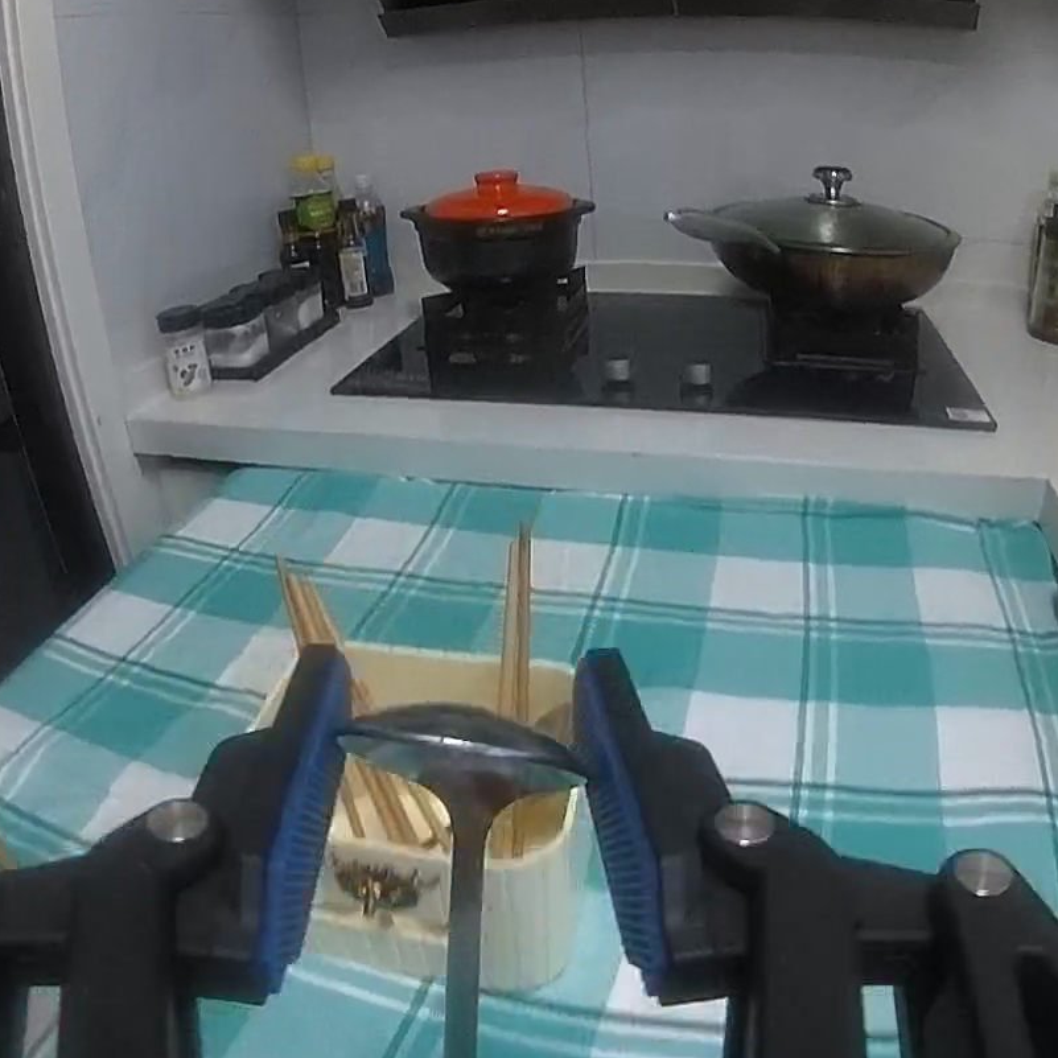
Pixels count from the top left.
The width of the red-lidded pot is 203 millimetres.
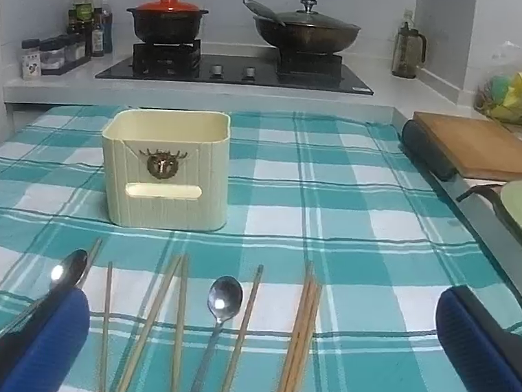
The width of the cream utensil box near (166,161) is 155 millimetres.
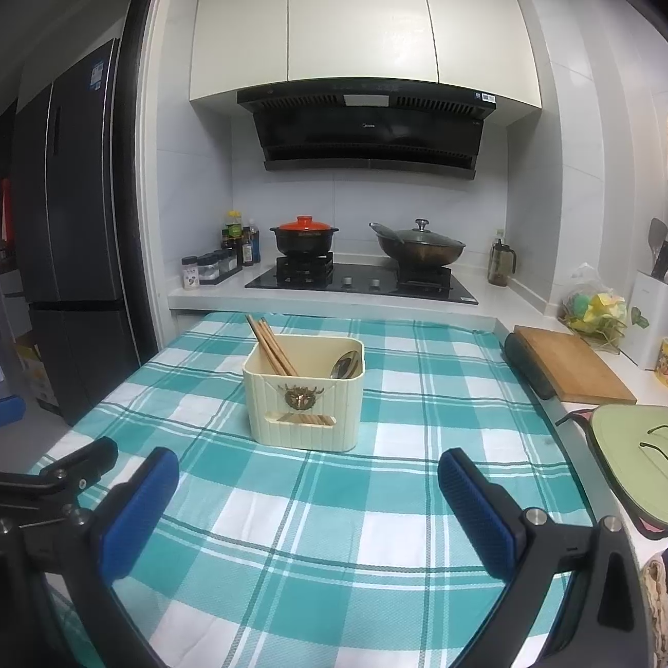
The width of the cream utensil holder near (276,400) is 153 millimetres.
